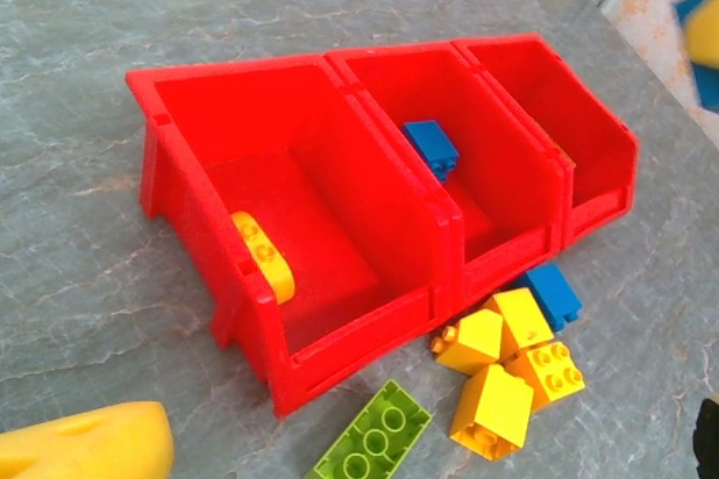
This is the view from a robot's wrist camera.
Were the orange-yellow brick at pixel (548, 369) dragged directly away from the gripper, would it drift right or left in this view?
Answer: right
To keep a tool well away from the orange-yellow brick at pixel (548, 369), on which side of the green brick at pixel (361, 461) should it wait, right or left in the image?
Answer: left
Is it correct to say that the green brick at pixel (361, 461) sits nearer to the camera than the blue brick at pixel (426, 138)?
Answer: yes
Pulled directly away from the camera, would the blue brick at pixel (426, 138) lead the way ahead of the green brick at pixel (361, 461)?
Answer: yes
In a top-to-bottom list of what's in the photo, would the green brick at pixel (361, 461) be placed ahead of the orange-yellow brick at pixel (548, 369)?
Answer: no
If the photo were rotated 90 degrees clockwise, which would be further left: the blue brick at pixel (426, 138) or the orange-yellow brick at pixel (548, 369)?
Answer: the orange-yellow brick
